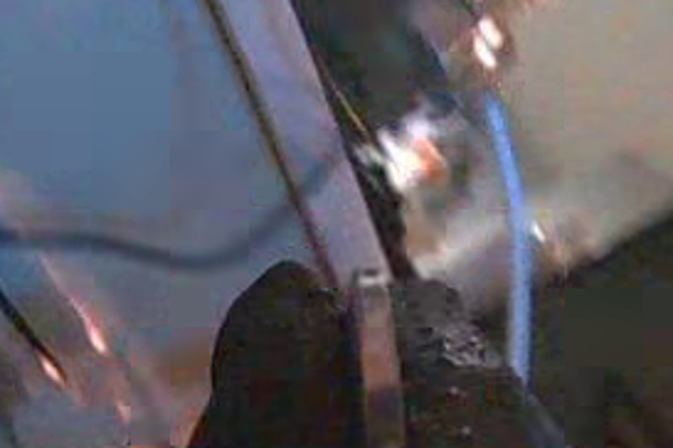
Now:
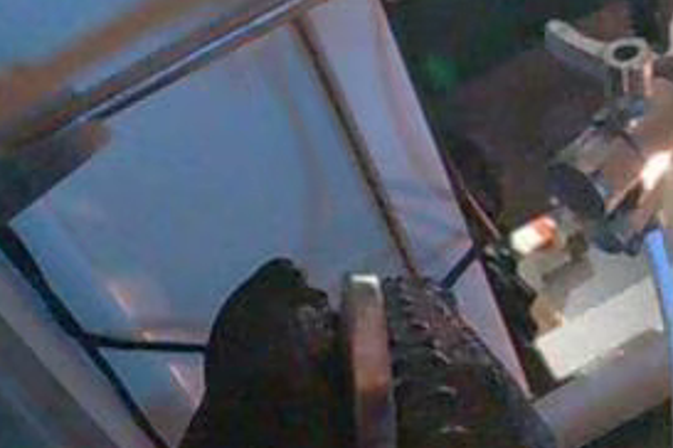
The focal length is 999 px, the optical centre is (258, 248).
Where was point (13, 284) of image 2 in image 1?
out of view
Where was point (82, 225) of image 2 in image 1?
out of view
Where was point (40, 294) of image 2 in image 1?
out of view
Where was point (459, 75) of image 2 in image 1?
out of view
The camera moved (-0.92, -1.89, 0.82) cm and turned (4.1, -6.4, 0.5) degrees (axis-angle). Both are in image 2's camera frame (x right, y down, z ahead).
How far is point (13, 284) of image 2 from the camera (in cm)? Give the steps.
In image 1: out of view, so can't triangulate
Estimated depth ~ 49.6 cm
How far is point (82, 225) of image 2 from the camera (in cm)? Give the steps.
In image 1: out of view, so can't triangulate
Estimated depth ~ 53.1 cm
